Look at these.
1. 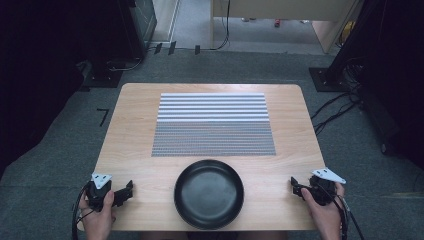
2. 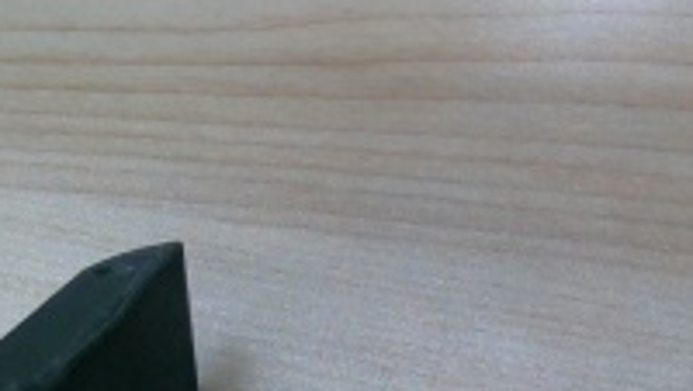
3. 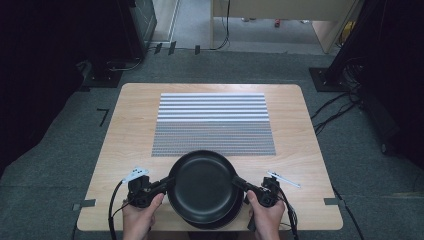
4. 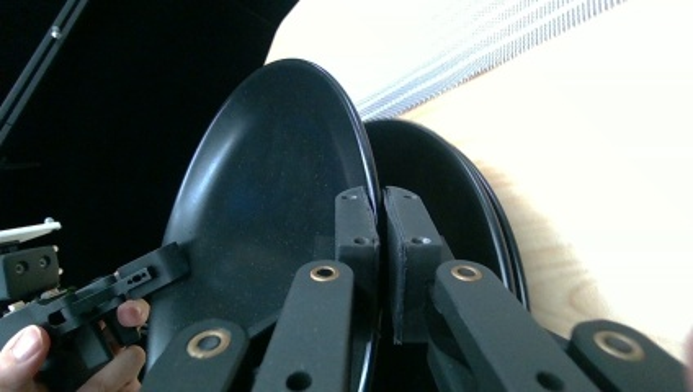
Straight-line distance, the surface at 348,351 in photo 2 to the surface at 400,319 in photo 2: 0.3 inches.
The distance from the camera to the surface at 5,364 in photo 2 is 2.6 inches.
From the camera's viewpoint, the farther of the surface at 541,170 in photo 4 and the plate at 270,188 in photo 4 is the plate at 270,188 in photo 4.
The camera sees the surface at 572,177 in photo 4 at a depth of 5.1 inches.
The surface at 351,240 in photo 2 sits 4.5 inches from the camera.
